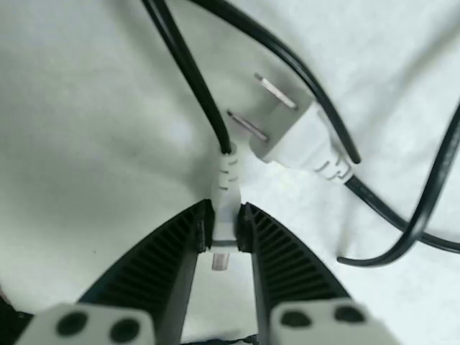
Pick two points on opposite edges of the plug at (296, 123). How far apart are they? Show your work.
Actual size: about 2.3 cm
Endpoints: (282, 165), (307, 93)
Apparent size = sqrt((307 - 282)^2 + (165 - 93)^2) = 76 px
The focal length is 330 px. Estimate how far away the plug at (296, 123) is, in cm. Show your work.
Depth = focal length * actual size / apparent size = 330 * 2.3 / 76 = 10.0 cm
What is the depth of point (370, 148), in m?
0.12
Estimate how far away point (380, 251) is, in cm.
15.2
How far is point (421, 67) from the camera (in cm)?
10.0
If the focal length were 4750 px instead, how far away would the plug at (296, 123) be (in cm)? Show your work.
Depth = focal length * actual size / apparent size = 4750 * 2.3 / 76 = 143.8 cm
